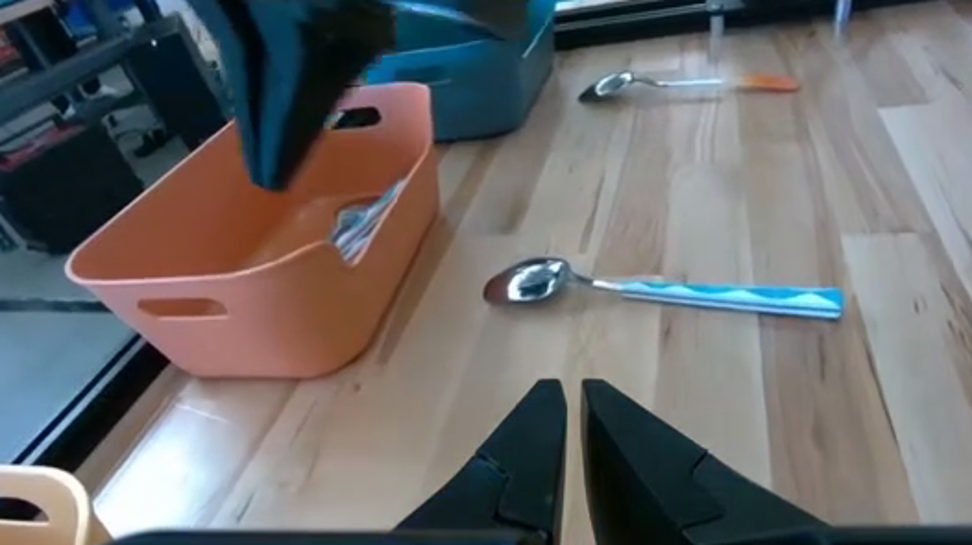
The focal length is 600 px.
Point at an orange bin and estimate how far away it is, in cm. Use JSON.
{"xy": [259, 244], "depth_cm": 40.8}
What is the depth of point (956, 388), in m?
0.227
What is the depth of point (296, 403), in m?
0.295
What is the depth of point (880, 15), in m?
0.518
